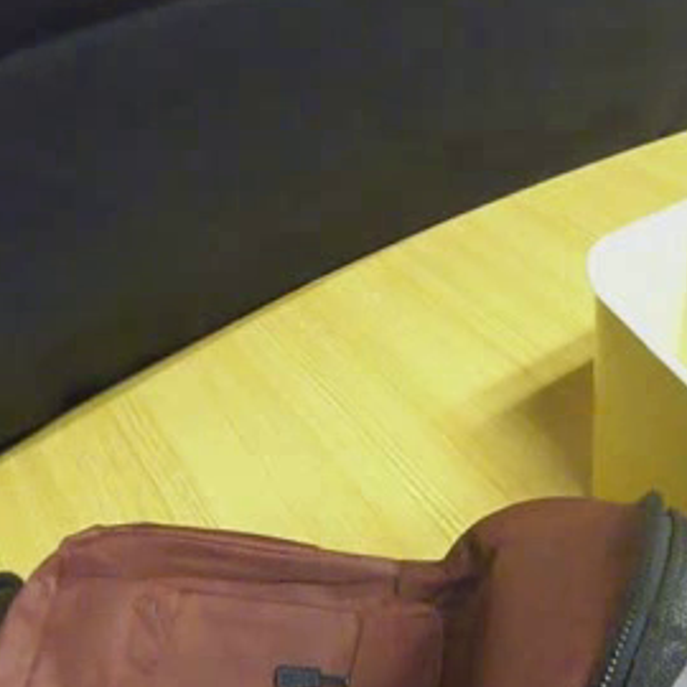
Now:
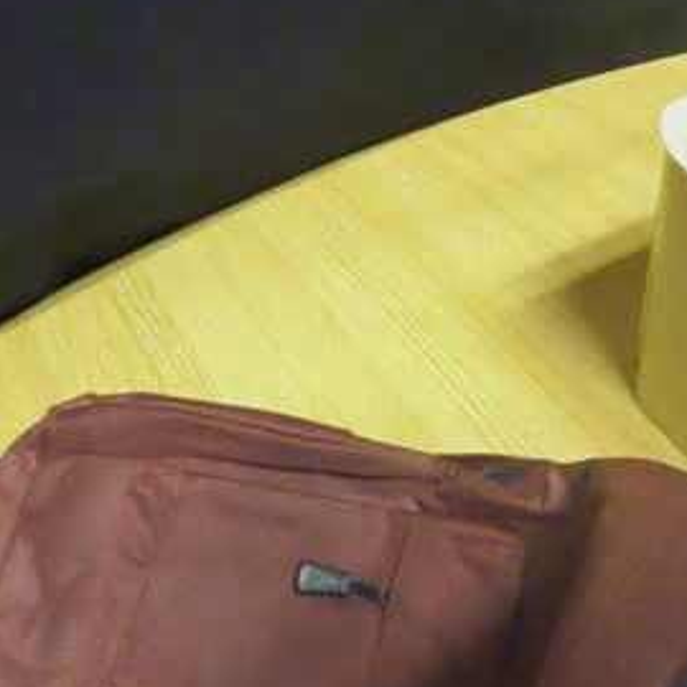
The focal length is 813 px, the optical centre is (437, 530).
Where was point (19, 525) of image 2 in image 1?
[43, 641]
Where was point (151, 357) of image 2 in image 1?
[153, 480]
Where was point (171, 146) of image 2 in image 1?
[158, 280]
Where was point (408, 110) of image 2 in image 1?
[375, 231]
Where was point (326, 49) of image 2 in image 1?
[294, 183]
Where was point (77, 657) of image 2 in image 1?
out of view
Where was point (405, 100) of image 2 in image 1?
[372, 222]
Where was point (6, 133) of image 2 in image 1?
[7, 276]
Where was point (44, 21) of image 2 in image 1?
[34, 174]
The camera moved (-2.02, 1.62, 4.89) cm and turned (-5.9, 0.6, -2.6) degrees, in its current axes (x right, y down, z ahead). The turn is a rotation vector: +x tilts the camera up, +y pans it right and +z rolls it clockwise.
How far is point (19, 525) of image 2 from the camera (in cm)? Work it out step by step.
In image 1: (43, 641)
Lens distortion: too large to triangulate
Estimated depth ≈ 31.2 cm
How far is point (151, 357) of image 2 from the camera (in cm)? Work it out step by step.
In image 1: (153, 480)
Lens distortion: too large to triangulate
Estimated depth ≈ 47.1 cm
